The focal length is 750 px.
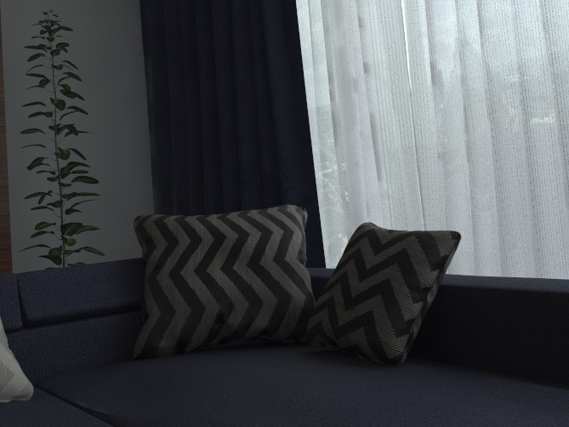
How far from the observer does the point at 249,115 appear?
3.75 m

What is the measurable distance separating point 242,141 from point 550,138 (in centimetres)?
167

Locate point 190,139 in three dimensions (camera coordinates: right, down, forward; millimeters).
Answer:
(-528, -414, 4213)

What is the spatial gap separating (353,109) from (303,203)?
509 millimetres

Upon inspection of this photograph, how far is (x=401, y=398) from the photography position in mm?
1622

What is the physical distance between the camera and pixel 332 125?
3.29 m

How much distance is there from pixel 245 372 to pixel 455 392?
1.73 ft

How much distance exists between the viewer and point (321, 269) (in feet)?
8.49

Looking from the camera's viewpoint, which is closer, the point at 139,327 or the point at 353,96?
the point at 139,327

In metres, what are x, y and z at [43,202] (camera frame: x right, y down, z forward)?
(-1.38, -0.07, 4.30)

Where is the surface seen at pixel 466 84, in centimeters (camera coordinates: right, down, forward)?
(66, -47, 271)

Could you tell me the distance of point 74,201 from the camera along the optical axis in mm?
4405

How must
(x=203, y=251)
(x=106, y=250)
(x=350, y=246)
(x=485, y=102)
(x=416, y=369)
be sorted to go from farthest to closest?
(x=106, y=250)
(x=485, y=102)
(x=203, y=251)
(x=350, y=246)
(x=416, y=369)

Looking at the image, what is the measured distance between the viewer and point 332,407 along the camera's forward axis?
1.59 m

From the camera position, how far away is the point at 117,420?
5.74ft

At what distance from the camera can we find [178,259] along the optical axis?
2402mm

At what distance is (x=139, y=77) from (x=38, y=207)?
3.93 feet

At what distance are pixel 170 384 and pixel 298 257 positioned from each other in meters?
0.66

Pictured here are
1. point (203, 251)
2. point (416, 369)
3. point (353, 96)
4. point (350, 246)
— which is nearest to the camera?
point (416, 369)

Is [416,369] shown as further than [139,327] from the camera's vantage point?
No

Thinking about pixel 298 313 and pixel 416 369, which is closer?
pixel 416 369

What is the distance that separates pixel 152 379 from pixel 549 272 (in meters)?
1.34

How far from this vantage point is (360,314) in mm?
2027
